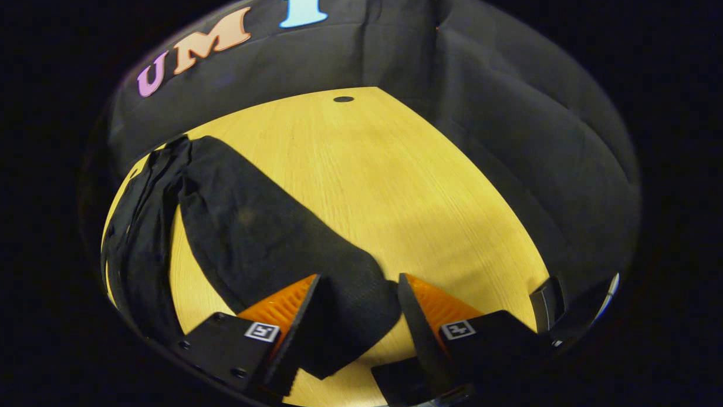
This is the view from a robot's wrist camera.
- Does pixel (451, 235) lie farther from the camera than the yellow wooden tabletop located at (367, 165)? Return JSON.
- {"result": false}
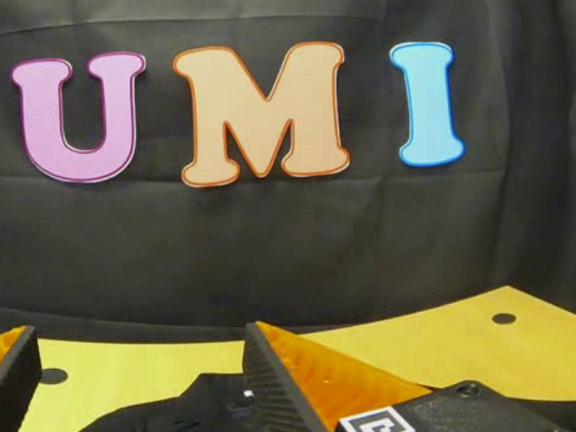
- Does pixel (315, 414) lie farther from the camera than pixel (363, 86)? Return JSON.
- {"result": false}
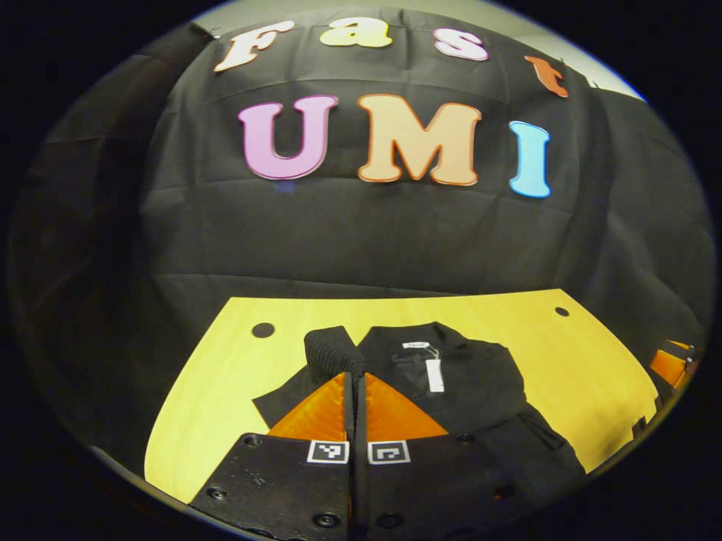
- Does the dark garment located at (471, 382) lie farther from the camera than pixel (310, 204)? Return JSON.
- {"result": false}
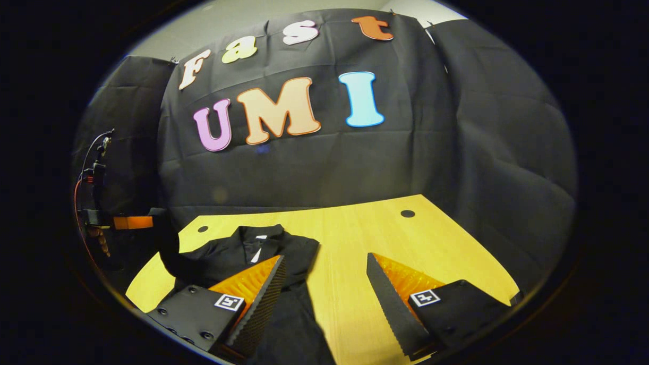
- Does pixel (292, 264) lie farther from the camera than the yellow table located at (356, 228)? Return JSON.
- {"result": false}
